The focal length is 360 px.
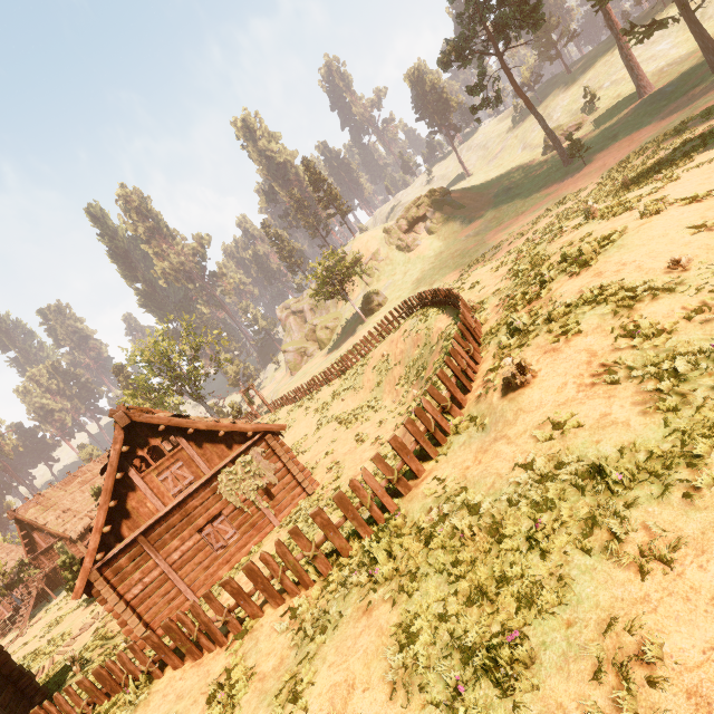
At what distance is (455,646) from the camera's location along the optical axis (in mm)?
4523

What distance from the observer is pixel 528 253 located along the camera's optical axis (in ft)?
53.3

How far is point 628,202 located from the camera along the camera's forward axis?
1325cm

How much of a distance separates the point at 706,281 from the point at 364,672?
9.58 m

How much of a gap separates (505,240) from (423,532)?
1279 inches

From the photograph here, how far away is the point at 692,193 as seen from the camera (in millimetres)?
11422

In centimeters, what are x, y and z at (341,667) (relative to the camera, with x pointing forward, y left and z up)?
(540, 23, -470)

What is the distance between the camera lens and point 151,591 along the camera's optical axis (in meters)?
13.6

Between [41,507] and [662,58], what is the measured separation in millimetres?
86775

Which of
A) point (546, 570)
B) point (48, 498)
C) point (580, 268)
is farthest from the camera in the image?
point (48, 498)

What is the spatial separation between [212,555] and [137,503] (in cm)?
362

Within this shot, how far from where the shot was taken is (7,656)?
1238 centimetres

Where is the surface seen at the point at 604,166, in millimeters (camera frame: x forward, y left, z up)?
(31703, -21945, 16892)

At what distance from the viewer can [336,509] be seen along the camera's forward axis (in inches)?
528

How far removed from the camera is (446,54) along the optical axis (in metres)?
41.6

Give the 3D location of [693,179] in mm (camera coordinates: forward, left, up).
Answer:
(13164, -12403, 6561)

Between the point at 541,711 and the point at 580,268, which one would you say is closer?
the point at 541,711

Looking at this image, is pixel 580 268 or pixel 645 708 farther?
pixel 580 268

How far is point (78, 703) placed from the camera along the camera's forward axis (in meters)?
8.95

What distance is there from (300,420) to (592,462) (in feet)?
87.5

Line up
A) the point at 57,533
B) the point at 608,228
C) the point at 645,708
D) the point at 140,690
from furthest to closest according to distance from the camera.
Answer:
the point at 57,533, the point at 608,228, the point at 140,690, the point at 645,708

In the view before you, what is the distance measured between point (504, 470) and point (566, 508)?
1.53 meters

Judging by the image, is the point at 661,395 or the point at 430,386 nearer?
the point at 661,395
